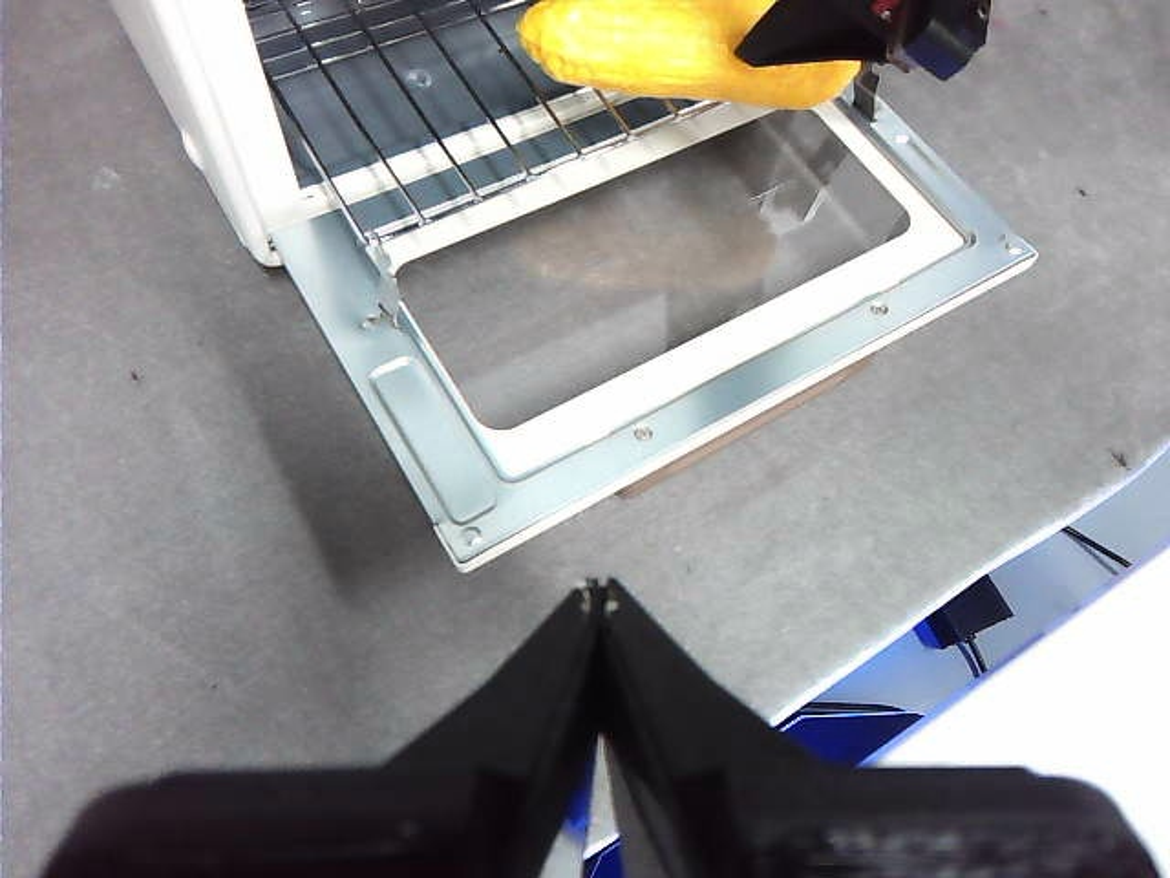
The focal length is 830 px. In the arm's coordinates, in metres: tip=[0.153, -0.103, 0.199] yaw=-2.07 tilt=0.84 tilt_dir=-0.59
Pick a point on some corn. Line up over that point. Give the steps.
Corn: at (659, 42)
Going straight down, the gripper lands at: (550, 779)
Offset right in the picture ≈ 0.031 m
Offset up in the picture ≈ 0.249 m
Picture right, in the arm's axes = (cos(yaw), sin(yaw)) = (cos(-2.07), sin(-2.07)) = (-0.479, -0.878)
Picture up, in the arm's axes = (-sin(yaw), cos(yaw)) = (0.878, -0.479)
Move = offset right × picture right + offset up × picture up = 0.031 × (-0.479, -0.878) + 0.249 × (0.878, -0.479) = (0.204, -0.146) m
Goal = tip + move = (0.153, -0.103) + (0.204, -0.146) = (0.357, -0.249) m
Distance to move = √(0.204² + (-0.146)²) = 0.251 m
Lined up already (within 0.02 m)? 0.251 ≥ 0.02, so no
